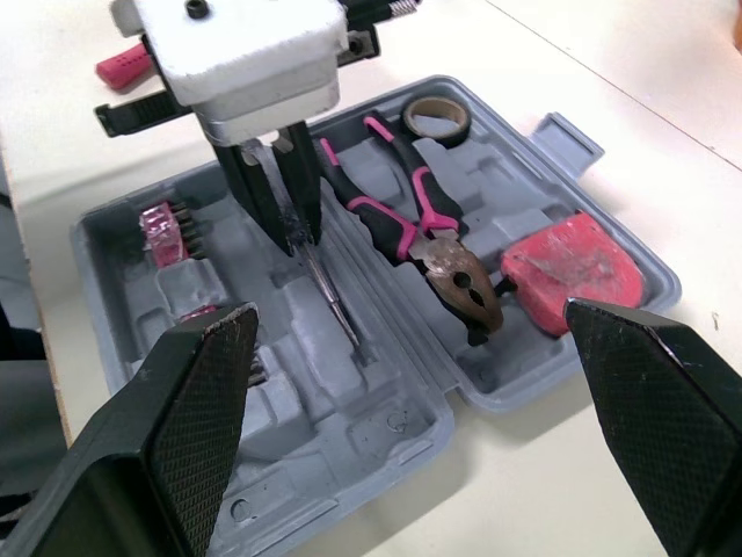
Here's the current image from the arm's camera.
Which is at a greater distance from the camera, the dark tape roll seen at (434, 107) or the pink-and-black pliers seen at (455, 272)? The dark tape roll.
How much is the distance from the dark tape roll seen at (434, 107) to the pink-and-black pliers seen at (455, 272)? 12.9cm.
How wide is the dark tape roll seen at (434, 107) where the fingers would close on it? 4.4cm.
